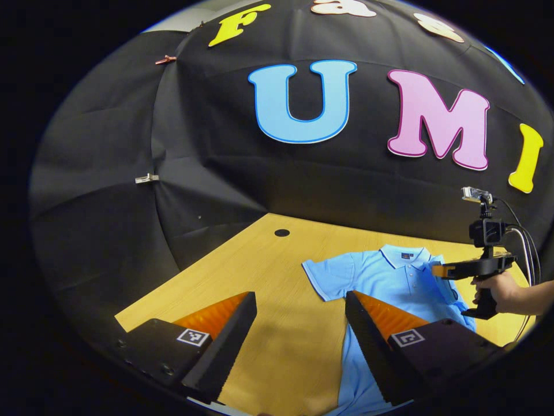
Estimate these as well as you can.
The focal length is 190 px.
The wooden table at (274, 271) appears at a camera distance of 44.1 cm.
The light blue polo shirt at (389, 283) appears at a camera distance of 35.9 cm.
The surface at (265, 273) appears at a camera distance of 43.7 cm.
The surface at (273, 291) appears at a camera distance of 37.0 cm.
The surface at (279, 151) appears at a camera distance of 55.4 cm.
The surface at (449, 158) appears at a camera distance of 32.0 cm.
